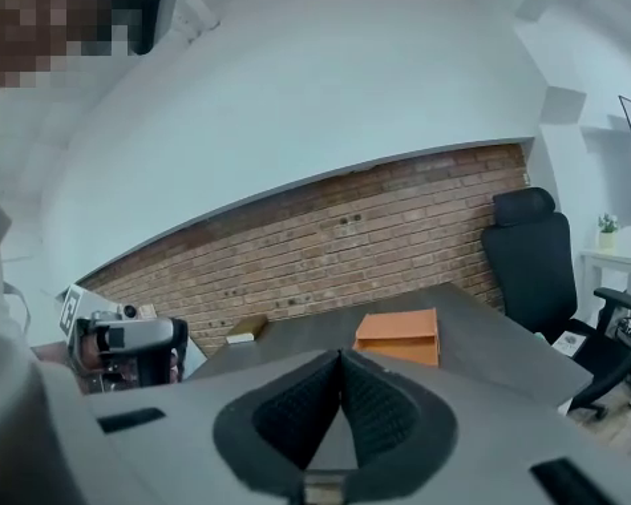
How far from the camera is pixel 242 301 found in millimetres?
1154

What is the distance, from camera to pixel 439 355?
1.479ft

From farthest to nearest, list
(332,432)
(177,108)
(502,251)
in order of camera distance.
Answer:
(177,108) > (502,251) > (332,432)

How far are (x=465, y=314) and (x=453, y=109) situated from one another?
912 millimetres

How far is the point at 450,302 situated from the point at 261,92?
4.365 ft

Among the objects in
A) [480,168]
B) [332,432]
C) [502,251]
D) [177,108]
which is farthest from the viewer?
[177,108]

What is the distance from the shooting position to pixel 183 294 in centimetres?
125.0

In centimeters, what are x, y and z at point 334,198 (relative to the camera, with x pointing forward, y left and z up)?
(97.7, -9.0, 27.0)

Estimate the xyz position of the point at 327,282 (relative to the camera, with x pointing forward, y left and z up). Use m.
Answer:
(1.035, -0.061, -0.157)

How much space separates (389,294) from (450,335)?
0.463 m

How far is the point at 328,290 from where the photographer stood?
3.406 feet

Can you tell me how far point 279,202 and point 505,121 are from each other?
1.247 meters

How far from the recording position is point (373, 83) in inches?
29.31

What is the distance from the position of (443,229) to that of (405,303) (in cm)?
42.4

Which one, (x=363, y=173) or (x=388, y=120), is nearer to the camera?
(x=388, y=120)

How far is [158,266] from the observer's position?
127.3 cm

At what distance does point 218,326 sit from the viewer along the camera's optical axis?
1.216 meters

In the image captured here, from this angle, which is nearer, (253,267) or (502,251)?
(502,251)

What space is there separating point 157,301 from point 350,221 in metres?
1.517

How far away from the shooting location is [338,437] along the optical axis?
1.050ft

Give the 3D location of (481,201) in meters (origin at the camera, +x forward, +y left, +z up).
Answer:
(0.816, -0.854, 0.271)

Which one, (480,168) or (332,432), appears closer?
(332,432)

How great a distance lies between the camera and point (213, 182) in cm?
95.3
